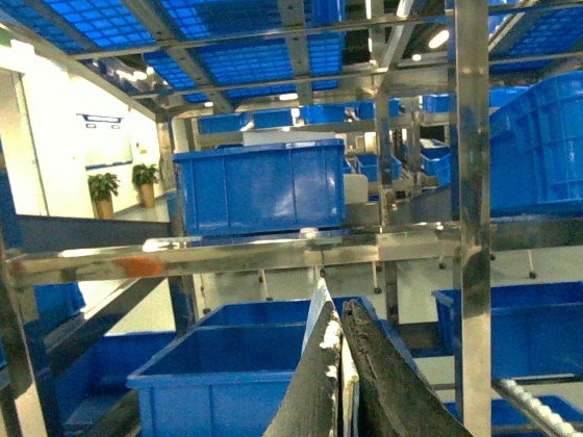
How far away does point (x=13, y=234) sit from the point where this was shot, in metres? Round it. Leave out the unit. 0.6
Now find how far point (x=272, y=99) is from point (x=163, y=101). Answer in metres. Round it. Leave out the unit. 0.3
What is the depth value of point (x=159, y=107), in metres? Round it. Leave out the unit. 1.2
